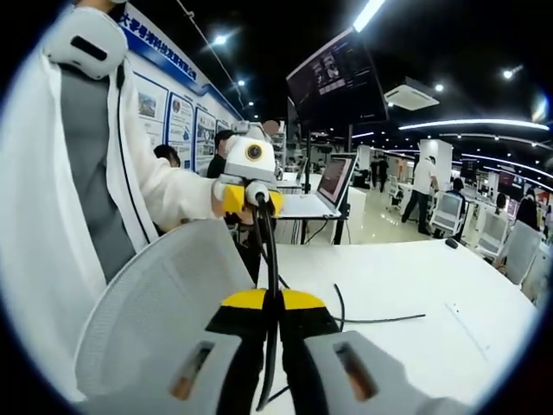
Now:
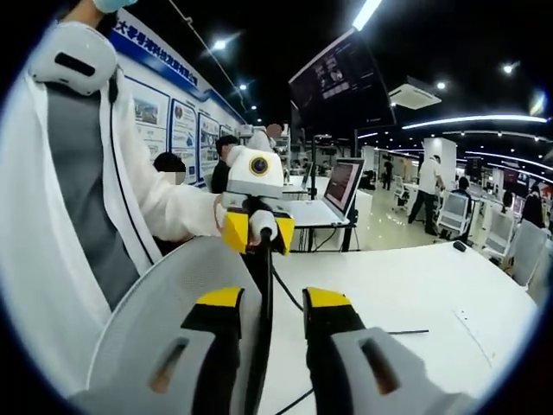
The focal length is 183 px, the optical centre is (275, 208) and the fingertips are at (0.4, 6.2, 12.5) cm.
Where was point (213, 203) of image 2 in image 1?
[211, 186]
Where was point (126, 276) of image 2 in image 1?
[123, 252]
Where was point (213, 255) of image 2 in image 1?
[207, 238]
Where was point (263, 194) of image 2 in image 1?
[257, 177]
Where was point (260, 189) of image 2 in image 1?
[254, 173]
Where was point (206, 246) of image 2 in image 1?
[201, 230]
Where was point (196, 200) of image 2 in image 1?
[194, 184]
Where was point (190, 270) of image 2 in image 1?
[184, 251]
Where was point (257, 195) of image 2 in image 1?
[252, 178]
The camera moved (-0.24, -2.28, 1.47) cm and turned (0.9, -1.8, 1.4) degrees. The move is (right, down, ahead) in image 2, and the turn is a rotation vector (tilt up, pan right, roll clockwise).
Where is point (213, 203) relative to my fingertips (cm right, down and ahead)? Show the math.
In image 1: (211, 186)
Lens distortion: too large to triangulate
Depth ≈ 29.5 cm
Right of the camera ≈ -10.4 cm
Down from the camera ≈ -0.8 cm
Offset = (right, down, depth) - fingertips = (-10.4, -0.8, 29.5) - (0.4, 6.2, 12.5) = (-10.8, -7.0, 17.0) cm
Would closing now pinch that exact spot? no
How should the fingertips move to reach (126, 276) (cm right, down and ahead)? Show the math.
In image 1: (123, 252)
Lens distortion: too large to triangulate
Depth ≈ 17.4 cm
Right of the camera ≈ -20.4 cm
Down from the camera ≈ 9.3 cm
Offset = (right, down, depth) - fingertips = (-20.4, 9.3, 17.4) - (0.4, 6.2, 12.5) = (-20.8, 3.1, 4.9) cm
Would closing now pinch that exact spot? no
